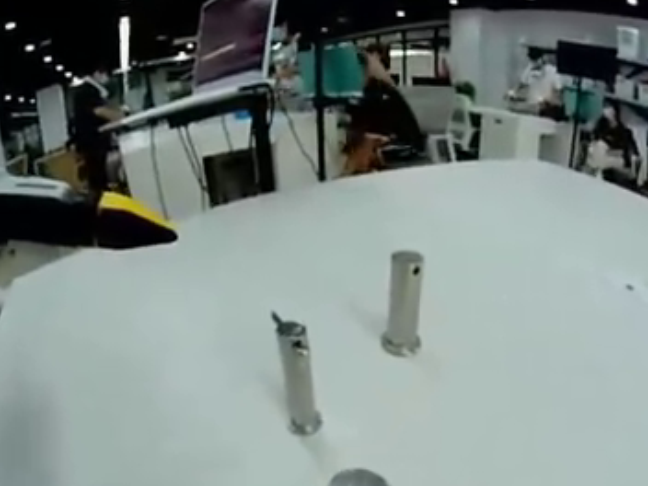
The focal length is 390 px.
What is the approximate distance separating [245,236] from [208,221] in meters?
0.089

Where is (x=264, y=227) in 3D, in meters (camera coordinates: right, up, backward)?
(-0.071, 0.020, -0.469)

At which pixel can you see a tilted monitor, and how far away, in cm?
(236, 11), 66.4 cm

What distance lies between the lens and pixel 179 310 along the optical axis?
30.5cm

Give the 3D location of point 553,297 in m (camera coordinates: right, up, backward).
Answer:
(0.199, -0.038, -0.296)

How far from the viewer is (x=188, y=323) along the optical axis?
28.6 cm

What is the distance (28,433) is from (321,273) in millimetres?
271

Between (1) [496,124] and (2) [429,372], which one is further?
(1) [496,124]

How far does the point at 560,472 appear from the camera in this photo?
0.468 feet

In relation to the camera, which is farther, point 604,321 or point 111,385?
point 604,321

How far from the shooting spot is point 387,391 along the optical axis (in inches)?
8.21

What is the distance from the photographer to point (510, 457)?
0.514ft

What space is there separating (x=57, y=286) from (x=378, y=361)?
0.369 m

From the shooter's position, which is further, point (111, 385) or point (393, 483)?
point (111, 385)

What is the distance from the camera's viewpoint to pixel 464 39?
16.598ft

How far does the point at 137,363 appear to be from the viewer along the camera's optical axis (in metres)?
0.241

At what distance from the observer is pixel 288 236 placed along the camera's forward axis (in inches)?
17.19

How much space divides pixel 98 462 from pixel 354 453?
0.141 meters
